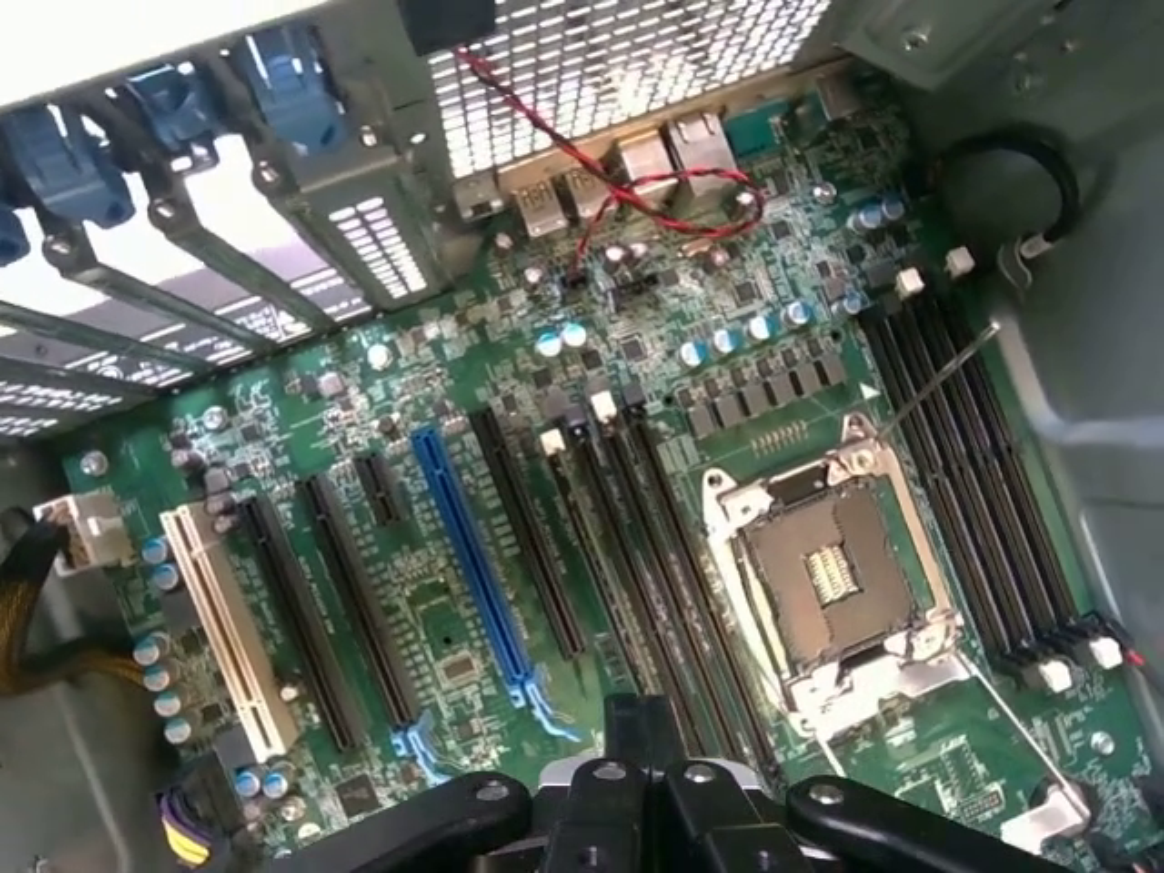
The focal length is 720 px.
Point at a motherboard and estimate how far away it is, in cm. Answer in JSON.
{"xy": [564, 482], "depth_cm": 25.0}
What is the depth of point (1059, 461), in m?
0.260
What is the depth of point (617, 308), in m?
0.254
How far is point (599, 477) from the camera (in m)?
0.246
